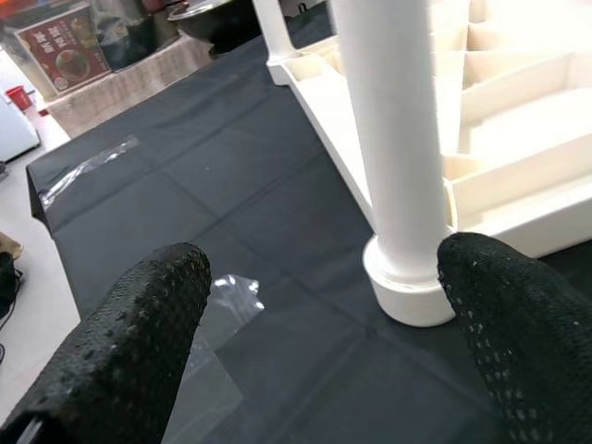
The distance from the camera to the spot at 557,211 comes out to 0.190 meters.
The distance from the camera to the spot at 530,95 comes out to 0.305 meters.
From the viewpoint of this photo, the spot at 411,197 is 0.163 meters away.
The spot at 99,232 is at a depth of 0.409 meters.
